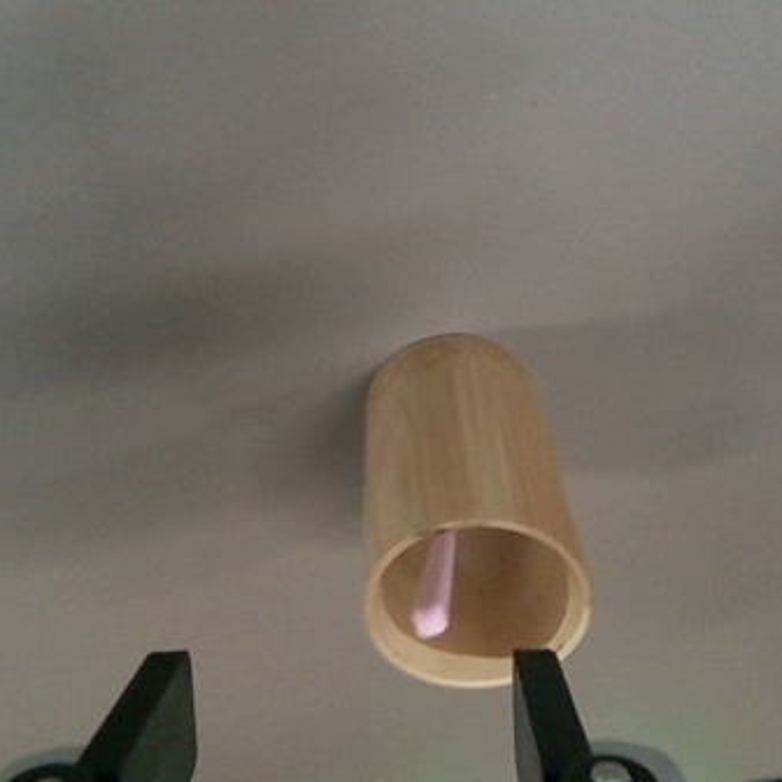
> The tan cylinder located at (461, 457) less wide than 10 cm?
yep
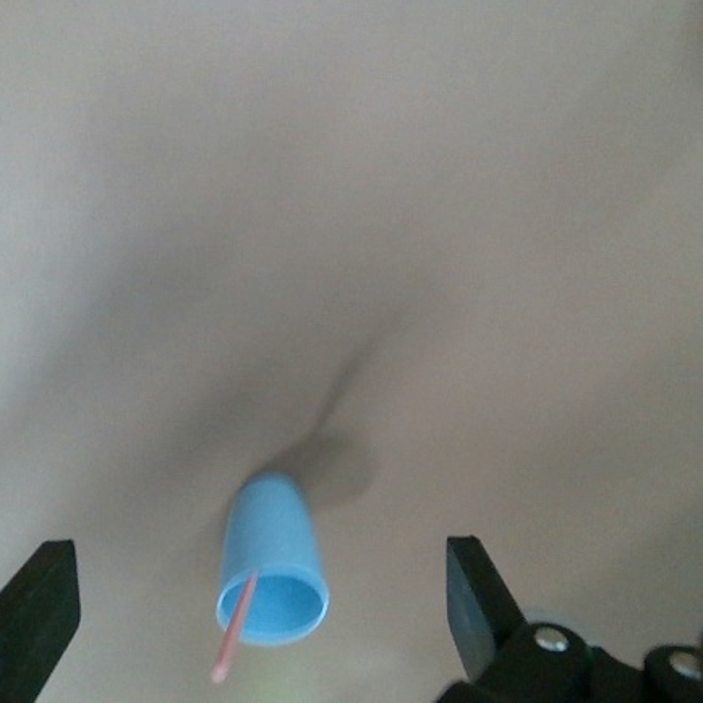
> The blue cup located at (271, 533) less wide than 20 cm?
yep
